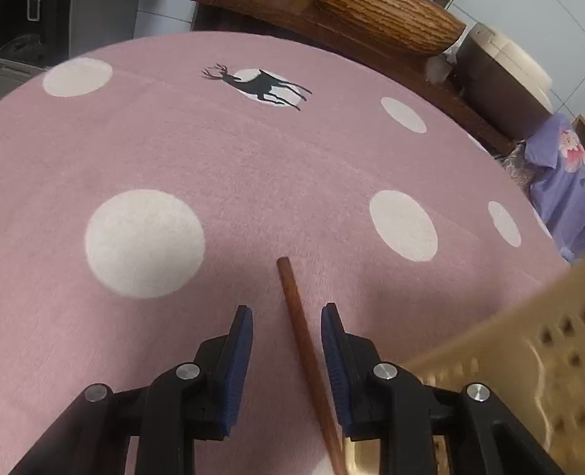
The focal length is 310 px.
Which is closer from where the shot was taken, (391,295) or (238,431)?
(238,431)

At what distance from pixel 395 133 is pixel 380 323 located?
23.1 centimetres

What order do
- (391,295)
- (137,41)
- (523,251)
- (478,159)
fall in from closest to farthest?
(391,295) < (137,41) < (523,251) < (478,159)

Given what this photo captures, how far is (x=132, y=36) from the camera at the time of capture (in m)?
0.608

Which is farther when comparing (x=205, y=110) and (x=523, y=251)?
(x=523, y=251)

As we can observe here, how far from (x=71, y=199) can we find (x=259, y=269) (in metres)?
0.124

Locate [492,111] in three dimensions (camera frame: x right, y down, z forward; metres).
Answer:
(0.422, -0.263, 0.516)

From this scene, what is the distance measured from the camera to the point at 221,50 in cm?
30.0

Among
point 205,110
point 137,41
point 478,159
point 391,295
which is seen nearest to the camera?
point 391,295

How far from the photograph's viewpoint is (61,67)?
0.670ft

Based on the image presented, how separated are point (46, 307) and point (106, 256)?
4.5 centimetres

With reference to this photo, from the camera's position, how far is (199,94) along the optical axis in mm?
243

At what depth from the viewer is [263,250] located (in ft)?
0.604

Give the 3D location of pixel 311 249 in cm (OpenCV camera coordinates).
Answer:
(1.2, 0.7, 19.7)

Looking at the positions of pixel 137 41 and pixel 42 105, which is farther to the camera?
pixel 137 41

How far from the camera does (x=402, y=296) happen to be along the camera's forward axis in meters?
0.203

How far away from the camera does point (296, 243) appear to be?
19.5 centimetres

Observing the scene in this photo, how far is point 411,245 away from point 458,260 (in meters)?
0.057

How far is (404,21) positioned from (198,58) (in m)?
0.441

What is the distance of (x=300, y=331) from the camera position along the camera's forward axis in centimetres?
16.4

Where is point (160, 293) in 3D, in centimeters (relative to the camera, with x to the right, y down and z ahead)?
(-6.7, 2.9, 14.7)

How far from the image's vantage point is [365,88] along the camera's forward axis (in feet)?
1.201

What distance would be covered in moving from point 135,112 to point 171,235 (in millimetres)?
117
